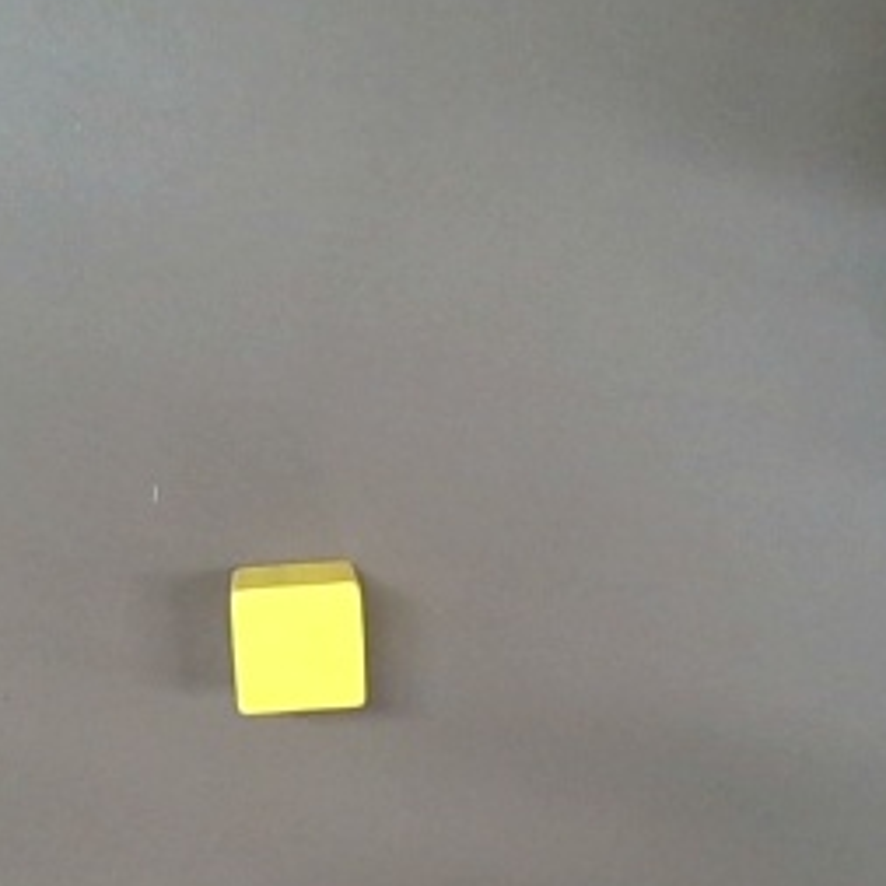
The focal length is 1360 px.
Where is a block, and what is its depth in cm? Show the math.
Pixel: (299, 639)
Edge pixels: (295, 566), (303, 713)
Apparent span = sqrt((303 - 295)**2 + (713 - 566)**2) = 147 px
Real span ~ 5.8 cm
Depth = focal length * real span / apparent span = 1360 * 5.8 / 147 = 53.7 cm
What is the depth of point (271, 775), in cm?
58.1
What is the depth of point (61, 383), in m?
0.543
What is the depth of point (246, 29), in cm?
51.3
